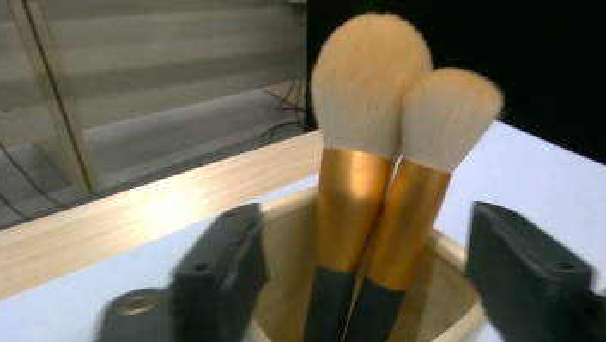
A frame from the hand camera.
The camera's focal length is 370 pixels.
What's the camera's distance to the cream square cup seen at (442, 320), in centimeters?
14.5
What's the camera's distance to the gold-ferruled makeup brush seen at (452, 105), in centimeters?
11.6
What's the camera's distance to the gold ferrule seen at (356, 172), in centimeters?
13.8
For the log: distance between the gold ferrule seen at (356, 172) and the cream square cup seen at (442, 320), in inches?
2.6
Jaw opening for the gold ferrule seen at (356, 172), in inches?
0.9
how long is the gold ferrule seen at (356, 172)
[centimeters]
4.5
